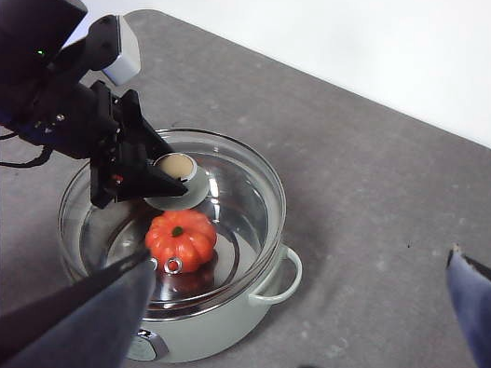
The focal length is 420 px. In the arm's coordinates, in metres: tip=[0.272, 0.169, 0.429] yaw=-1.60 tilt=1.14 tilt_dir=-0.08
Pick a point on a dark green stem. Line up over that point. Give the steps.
Dark green stem: pixel (176, 231)
Going straight down, the gripper lands: below the picture
Error right in the picture: about -0.106 m
Error up in the picture: about 0.212 m
Picture right, in the arm's axes = (cos(yaw), sin(yaw)) = (cos(-1.60), sin(-1.60)) = (-0.029, -1.000)
Picture up, in the arm's axes = (-sin(yaw), cos(yaw)) = (1.000, -0.029)
Move = error right * picture right + error up * picture up = -0.106 * (-0.029, -1.000) + 0.212 * (1.000, -0.029) = (0.215, 0.100) m
Target = tip + move = (0.272, 0.169) + (0.215, 0.100) = (0.487, 0.269) m
Distance to move = sqrt(0.215^2 + 0.100^2) = 0.237 m
Lined up to begin with (within 0.02 m)? 0.237 >= 0.02, so no
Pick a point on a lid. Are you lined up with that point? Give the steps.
Lid: pixel (249, 191)
Going straight down, the gripper lands: below the picture
Error right in the picture: about -0.031 m
Error up in the picture: about 0.286 m
Picture right, in the arm's axes = (cos(yaw), sin(yaw)) = (cos(-1.60), sin(-1.60)) = (-0.029, -1.000)
Picture up, in the arm's axes = (-sin(yaw), cos(yaw)) = (1.000, -0.029)
Move = error right * picture right + error up * picture up = -0.031 * (-0.029, -1.000) + 0.286 * (1.000, -0.029) = (0.287, 0.023) m
Target = tip + move = (0.272, 0.169) + (0.287, 0.023) = (0.559, 0.192) m
Distance to move = sqrt(0.287^2 + 0.023^2) = 0.288 m
Lined up (within 0.02 m)? 0.288 >= 0.02, so no
